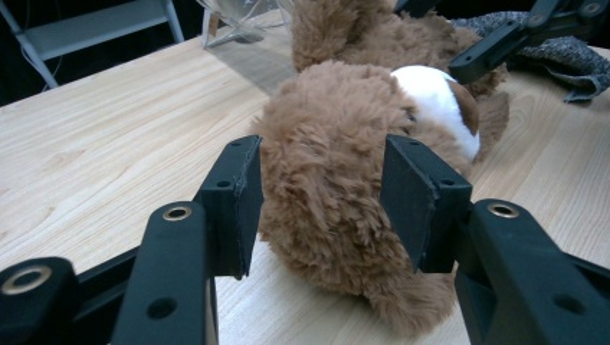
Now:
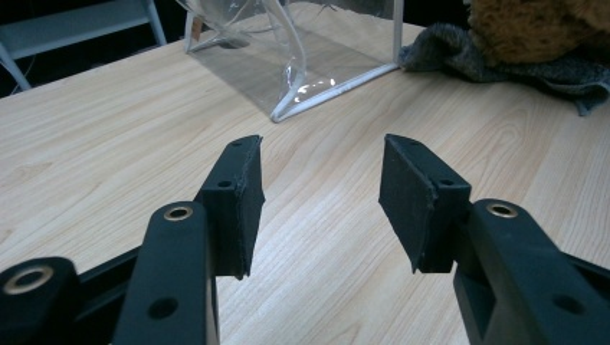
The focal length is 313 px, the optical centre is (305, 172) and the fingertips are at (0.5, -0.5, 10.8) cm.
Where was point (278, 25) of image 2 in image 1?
[289, 20]
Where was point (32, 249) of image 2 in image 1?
[72, 223]
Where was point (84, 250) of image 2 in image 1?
[116, 225]
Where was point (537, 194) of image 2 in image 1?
[538, 176]
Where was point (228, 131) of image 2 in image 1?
[243, 120]
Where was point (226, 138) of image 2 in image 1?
[241, 127]
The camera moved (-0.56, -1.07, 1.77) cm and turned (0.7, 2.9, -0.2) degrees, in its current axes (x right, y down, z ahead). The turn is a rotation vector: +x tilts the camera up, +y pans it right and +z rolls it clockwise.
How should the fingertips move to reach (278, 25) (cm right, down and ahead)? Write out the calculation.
In image 1: (289, 20)
Lens distortion: small
Without the rotation = (289, 20) rotated by (-0.7, -2.9, 0.2) degrees = (274, 24)
Shift in x = 274 - 278 = -4 px, too small to triangulate
Depth ≈ 28.8 cm
Right of the camera = (x - centre x) × depth / focal length = (278 - 305) × 28.8 / 313 = -2.5 cm
Down from the camera = (y - centre y) × depth / focal length = (25 - 172) × 28.8 / 313 = -13.5 cm
From the fingertips = (right, down, depth) - fingertips = (-2.5, -13.5, 28.8) - (0.5, -0.5, 10.8) = (-3.0, -13.0, 18.0) cm
Between the fingers? no
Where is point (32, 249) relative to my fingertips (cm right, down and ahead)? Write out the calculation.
In image 1: (72, 223)
Lens distortion: small
Without the rotation = (72, 223) rotated by (-0.7, -2.9, 0.2) degrees = (46, 228)
Shift in y = 228 - 249 = -21 px
Pixels from centre = 228 - 172 = 56 px
Depth = (focal length × move down - pixels from centre × move ahead) / shift = (313 × (-1.07) - 56 × 1.77) / (-21) = (-334.91 - 99.12) / (-21) = -434.03 / (-21) = 20.7 cm
Right of the camera = (x - centre x) × depth / focal length = (32 - 305) × 20.7 / 313 = -18.1 cm
Down from the camera = (y - centre y) × depth / focal length = (249 - 172) × 20.7 / 313 = 5.1 cm
From the fingertips = (right, down, depth) - fingertips = (-18.1, 5.1, 20.7) - (0.5, -0.5, 10.8) = (-18.6, 5.6, 9.9) cm
Between the fingers? no
